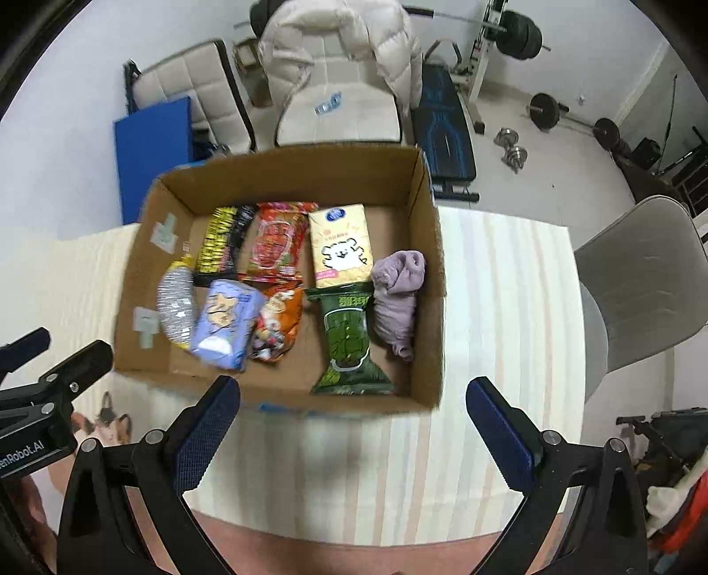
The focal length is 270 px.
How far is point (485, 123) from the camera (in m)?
1.302
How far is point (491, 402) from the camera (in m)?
0.089
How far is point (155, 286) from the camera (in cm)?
29.1
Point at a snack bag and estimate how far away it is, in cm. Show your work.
Position in the image: (278, 318)
Opposite edges: (258, 315), (298, 326)
Span in the image = √((298 − 258)² + (326 − 315)²) = 41 px
True span ≈ 4.5 cm
Depth = focal length × true span / span in the image = 270 × 4.5 / 41 = 29.6 cm
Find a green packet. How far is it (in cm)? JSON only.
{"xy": [352, 374], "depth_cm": 25.9}
